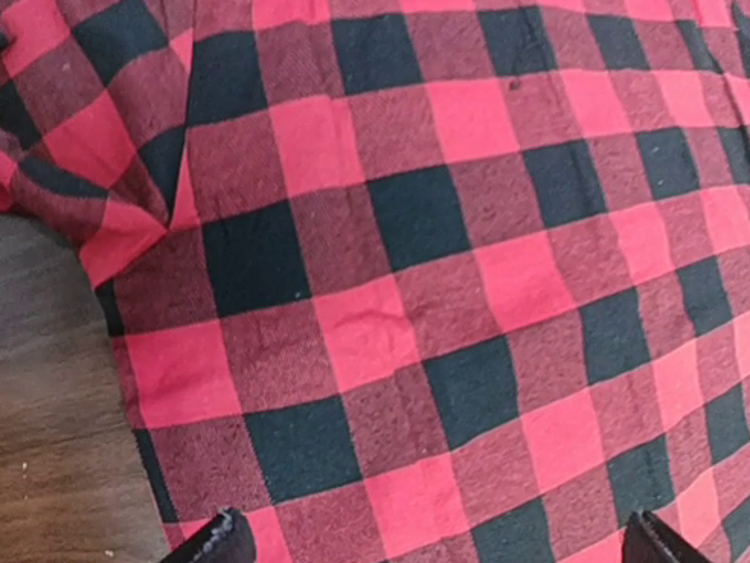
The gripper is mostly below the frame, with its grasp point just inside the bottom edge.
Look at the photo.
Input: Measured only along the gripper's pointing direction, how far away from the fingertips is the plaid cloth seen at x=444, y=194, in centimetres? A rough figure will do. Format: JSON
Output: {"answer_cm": 15}
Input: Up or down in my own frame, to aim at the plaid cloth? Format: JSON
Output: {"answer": "up"}
